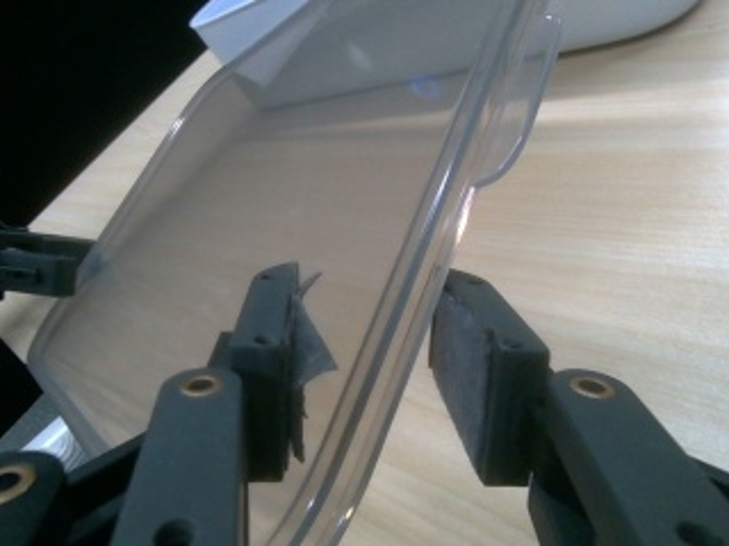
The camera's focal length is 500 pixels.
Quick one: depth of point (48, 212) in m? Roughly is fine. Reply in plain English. The range from the camera to point (48, 212) is 0.48 metres.
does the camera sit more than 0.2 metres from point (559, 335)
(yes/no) no
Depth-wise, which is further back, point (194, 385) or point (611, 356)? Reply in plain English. Between point (611, 356) and point (194, 385), the one that lies farther from the camera is point (611, 356).
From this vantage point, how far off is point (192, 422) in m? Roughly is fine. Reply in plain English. From the viewpoint of this photo, point (192, 422) is 0.06 metres away.
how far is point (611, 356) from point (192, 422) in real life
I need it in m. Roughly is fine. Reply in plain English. Between point (192, 422) and point (611, 356), the distance is 0.12 metres.
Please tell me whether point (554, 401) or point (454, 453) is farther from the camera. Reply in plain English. Of point (554, 401) and point (454, 453), the one sitting further away is point (454, 453).
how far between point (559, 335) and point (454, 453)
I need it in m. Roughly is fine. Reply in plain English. The 3D distance between point (559, 335) and point (454, 453) comes to 0.05 metres.
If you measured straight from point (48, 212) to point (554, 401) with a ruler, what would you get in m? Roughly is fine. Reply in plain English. distance from point (48, 212) to point (554, 401) is roughly 0.55 metres
